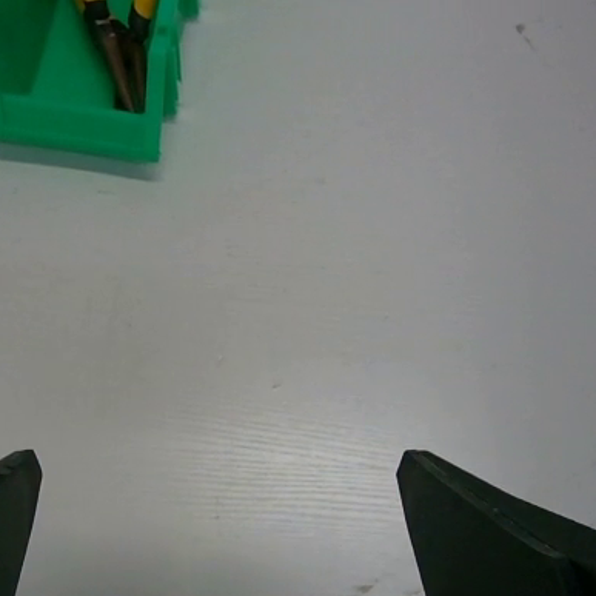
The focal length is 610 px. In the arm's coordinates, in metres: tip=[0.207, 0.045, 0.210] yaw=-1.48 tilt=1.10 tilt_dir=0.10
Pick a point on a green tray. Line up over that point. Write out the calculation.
Green tray: at (20, 77)
Where the gripper would land: (227, 502)
Error right in the image ≈ -0.137 m
Error up in the image ≈ 0.280 m
Image right, in the arm's axes = (cos(yaw), sin(yaw)) = (cos(-1.48), sin(-1.48)) = (0.091, -0.996)
Image up, in the arm's axes = (-sin(yaw), cos(yaw)) = (0.996, 0.091)
Move = error right × image right + error up × image up = -0.137 × (0.091, -0.996) + 0.280 × (0.996, 0.091) = (0.266, 0.162) m
Target = tip + move = (0.207, 0.045) + (0.266, 0.162) = (0.473, 0.207) m
Length of the move = √(0.266² + 0.162²) = 0.311 m
Lined up before the move (within 0.02 m)? 0.311 ≥ 0.02, so no
